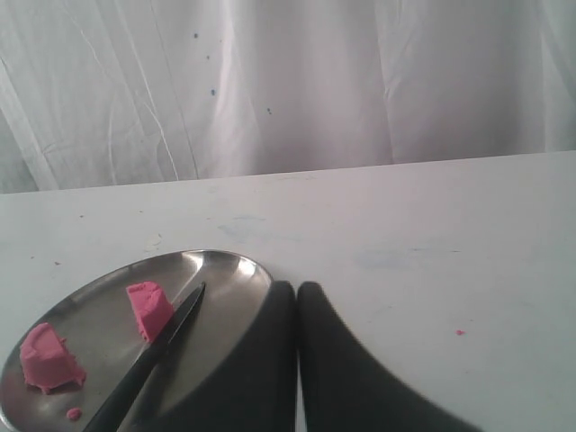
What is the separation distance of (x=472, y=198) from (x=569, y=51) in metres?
0.277

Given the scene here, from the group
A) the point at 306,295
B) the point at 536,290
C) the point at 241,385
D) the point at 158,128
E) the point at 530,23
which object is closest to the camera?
the point at 241,385

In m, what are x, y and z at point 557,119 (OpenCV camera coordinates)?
(0.427, -0.117, 0.705)

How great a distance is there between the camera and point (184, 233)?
0.656 metres

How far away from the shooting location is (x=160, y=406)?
0.361 m

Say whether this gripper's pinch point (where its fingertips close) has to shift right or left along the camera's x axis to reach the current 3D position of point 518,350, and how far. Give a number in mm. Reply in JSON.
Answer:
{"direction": "right", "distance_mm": 185}

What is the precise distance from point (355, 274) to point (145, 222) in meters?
0.377

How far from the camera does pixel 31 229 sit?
0.759 meters

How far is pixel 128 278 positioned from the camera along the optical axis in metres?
0.537

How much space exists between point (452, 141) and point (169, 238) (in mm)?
496

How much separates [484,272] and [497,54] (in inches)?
15.63

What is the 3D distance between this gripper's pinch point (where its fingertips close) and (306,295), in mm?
17

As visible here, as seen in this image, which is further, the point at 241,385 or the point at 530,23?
the point at 530,23

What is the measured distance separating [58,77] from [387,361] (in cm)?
87.4

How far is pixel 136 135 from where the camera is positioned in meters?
0.940

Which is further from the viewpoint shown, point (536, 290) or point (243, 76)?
point (243, 76)

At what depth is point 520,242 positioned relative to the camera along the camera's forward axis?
49.6cm

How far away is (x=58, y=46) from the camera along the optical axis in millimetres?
898

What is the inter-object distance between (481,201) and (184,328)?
0.412 meters

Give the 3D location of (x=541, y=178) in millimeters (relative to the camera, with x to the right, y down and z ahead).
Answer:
(359, -21, 631)

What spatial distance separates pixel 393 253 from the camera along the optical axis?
515 millimetres

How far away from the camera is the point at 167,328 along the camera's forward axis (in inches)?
17.05

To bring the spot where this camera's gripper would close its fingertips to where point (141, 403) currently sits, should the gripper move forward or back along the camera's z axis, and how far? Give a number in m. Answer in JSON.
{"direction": "forward", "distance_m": 0.244}

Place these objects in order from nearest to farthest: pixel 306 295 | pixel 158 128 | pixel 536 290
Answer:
pixel 306 295
pixel 536 290
pixel 158 128

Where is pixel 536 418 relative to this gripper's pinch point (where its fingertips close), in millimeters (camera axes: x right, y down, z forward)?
(170, 120, 186)

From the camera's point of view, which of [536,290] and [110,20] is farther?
[110,20]

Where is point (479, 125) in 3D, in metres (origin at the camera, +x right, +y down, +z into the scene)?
(0.321, -0.114, 0.744)
